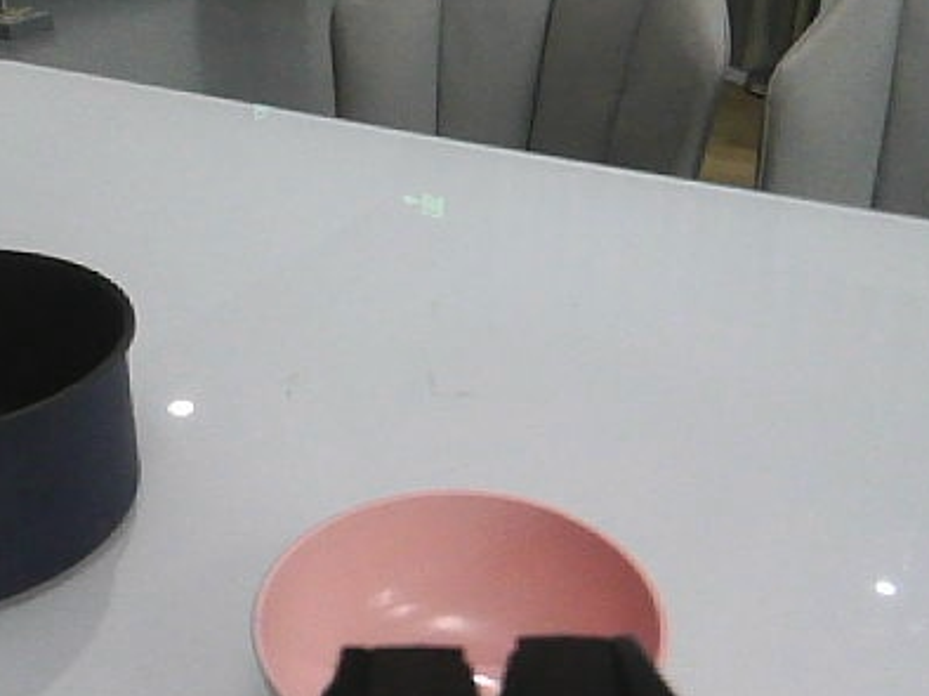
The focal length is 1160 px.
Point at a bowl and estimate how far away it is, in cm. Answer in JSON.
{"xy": [477, 572], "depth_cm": 44.1}
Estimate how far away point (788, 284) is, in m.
0.751
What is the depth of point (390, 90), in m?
1.403
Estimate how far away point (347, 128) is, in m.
0.995
